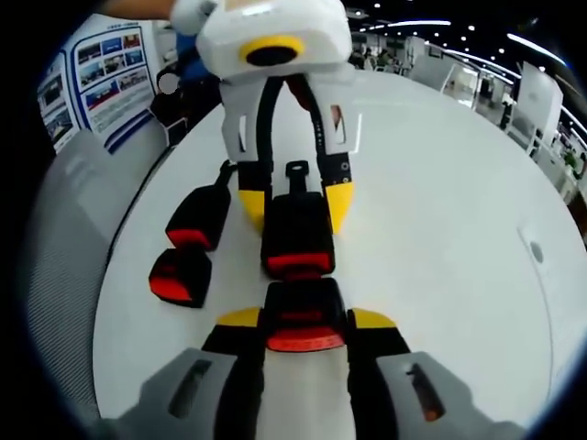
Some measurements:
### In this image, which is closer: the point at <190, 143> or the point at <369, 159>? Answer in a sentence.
The point at <369, 159> sits closer.

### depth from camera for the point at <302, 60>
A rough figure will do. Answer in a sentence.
It's roughly 0.08m from the lens.

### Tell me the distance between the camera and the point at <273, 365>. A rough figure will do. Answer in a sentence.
I'd estimate 0.11m.

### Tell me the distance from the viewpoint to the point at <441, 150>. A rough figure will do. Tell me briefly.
0.26m or so.

